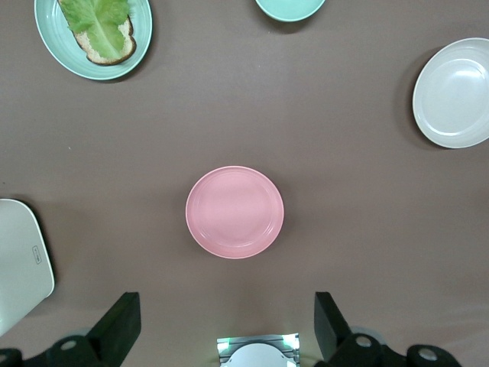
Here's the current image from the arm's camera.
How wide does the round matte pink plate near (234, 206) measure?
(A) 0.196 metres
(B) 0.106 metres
(A)

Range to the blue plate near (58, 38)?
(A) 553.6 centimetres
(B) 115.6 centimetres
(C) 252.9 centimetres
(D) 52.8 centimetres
(D)

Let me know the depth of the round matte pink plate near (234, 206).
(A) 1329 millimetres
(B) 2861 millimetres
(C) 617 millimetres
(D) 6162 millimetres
(C)

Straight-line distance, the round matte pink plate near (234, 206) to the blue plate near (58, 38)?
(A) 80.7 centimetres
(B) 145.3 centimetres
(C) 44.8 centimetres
(C)

